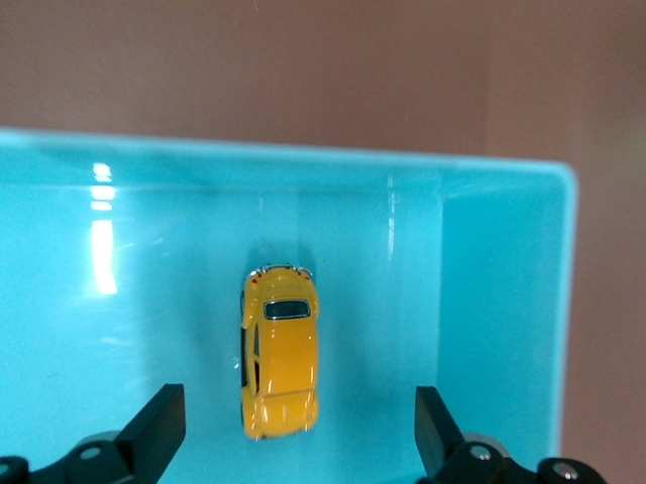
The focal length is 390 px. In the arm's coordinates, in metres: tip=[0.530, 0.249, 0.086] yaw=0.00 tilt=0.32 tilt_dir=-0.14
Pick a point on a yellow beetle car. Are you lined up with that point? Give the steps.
Yellow beetle car: at (279, 299)
Where the gripper would land: (278, 351)
Offset right in the picture ≈ 0.002 m
Offset up in the picture ≈ 0.027 m
Picture right, in the arm's axes = (cos(yaw), sin(yaw)) = (cos(0.00), sin(0.00)) = (1.000, 0.000)
Picture up, in the arm's axes = (-sin(yaw), cos(yaw)) = (0.000, 1.000)
Move = offset right × picture right + offset up × picture up = 0.002 × (1.000, 0.000) + 0.027 × (0.000, 1.000) = (0.002, 0.027) m
Goal = tip + move = (0.530, 0.249) + (0.002, 0.027) = (0.532, 0.276) m
Distance to move = √(0.002² + 0.027²) = 0.027 m
Lined up (within 0.02 m)? 0.027 ≥ 0.02, so no
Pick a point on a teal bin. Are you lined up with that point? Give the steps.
Teal bin: at (438, 256)
Where the gripper would land: (278, 351)
Offset right in the picture ≈ 0.129 m
Offset up in the picture ≈ 0.036 m
Picture right, in the arm's axes = (cos(yaw), sin(yaw)) = (cos(0.00), sin(0.00)) = (1.000, 0.000)
Picture up, in the arm's axes = (-sin(yaw), cos(yaw)) = (0.000, 1.000)
Move = offset right × picture right + offset up × picture up = 0.129 × (1.000, 0.000) + 0.036 × (0.000, 1.000) = (0.129, 0.036) m
Goal = tip + move = (0.530, 0.249) + (0.129, 0.036) = (0.659, 0.285) m
Distance to move = √(0.129² + 0.036²) = 0.134 m
Lined up (within 0.02 m)? 0.134 ≥ 0.02, so no
